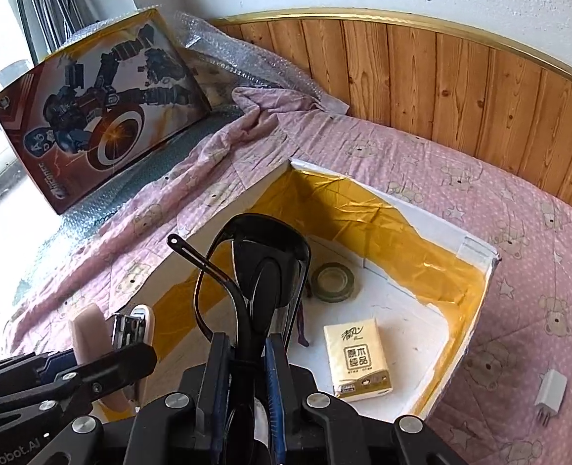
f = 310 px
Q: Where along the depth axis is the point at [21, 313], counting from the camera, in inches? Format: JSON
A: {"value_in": 14}
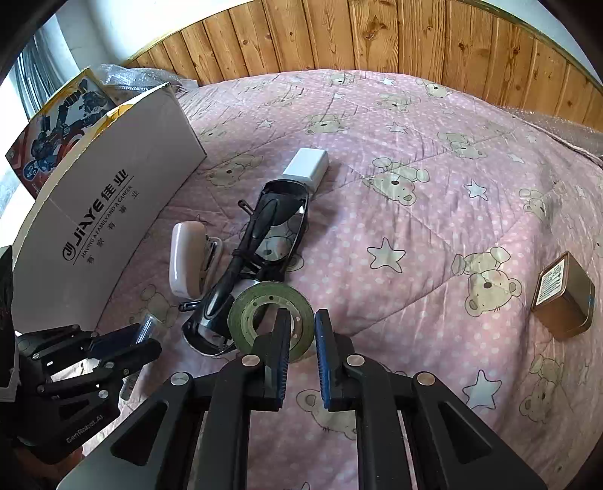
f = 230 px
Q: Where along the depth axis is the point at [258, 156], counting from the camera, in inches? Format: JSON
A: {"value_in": 10}
